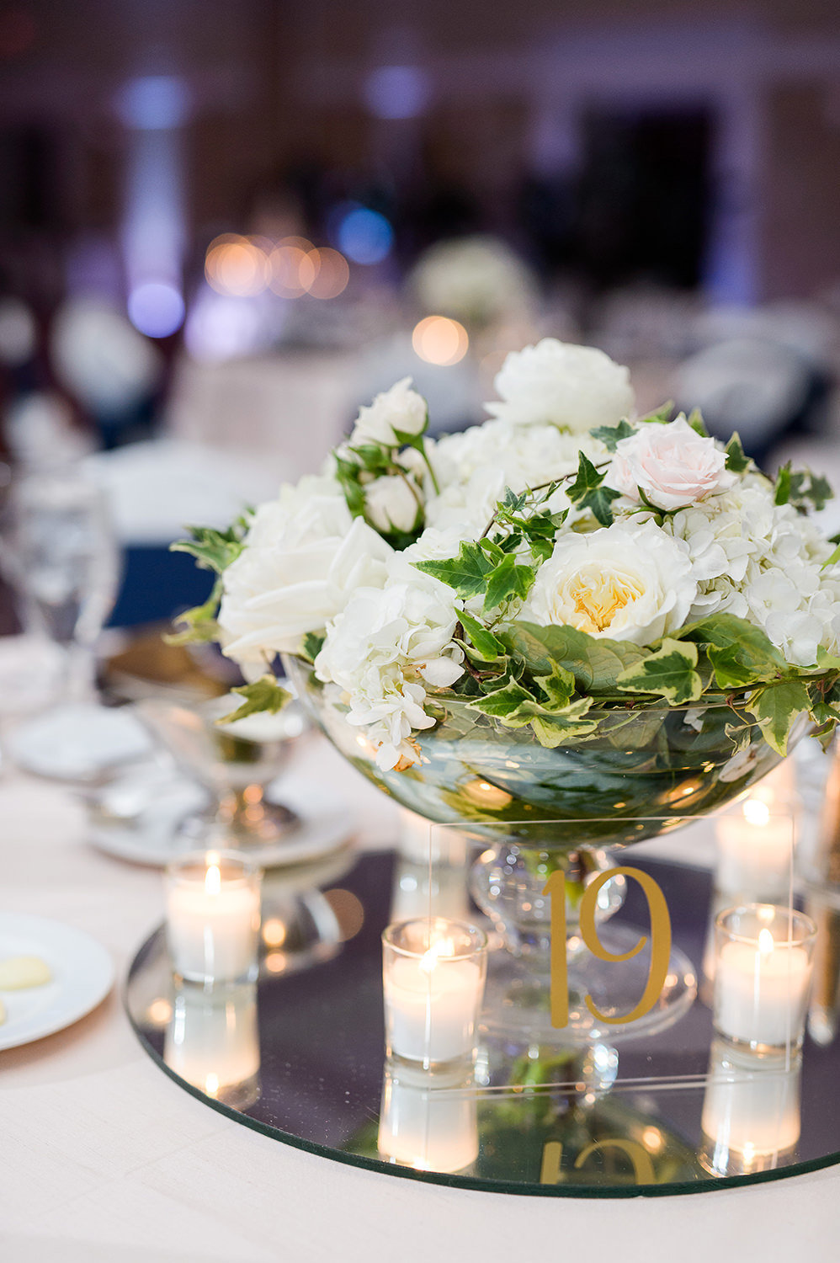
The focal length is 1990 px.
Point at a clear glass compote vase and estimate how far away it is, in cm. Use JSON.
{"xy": [564, 834], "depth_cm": 95.4}
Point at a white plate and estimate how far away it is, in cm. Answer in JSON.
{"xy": [183, 797], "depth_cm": 129.9}
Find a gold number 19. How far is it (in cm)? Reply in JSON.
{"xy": [600, 949], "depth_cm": 96.0}
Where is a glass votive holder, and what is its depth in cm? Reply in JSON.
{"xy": [433, 989], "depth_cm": 92.9}
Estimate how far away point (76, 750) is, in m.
1.384
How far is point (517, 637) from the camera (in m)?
0.867
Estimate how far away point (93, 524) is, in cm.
145.2
